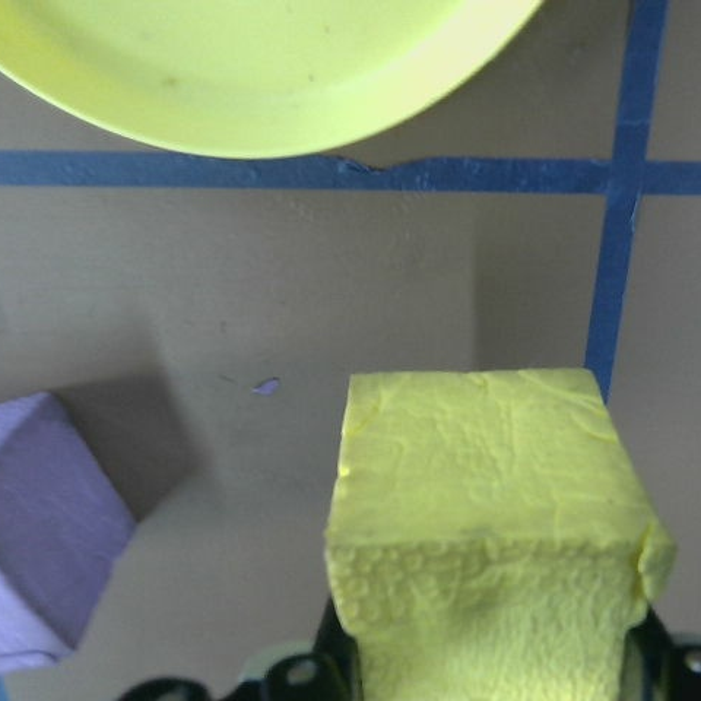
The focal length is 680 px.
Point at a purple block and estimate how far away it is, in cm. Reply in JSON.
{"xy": [43, 522], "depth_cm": 20.1}
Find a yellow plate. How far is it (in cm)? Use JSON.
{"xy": [238, 79], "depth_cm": 17.9}
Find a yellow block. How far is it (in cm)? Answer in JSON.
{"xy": [501, 548], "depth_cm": 11.0}
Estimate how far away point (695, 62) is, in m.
0.185
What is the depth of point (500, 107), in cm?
18.9
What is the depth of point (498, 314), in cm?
21.6
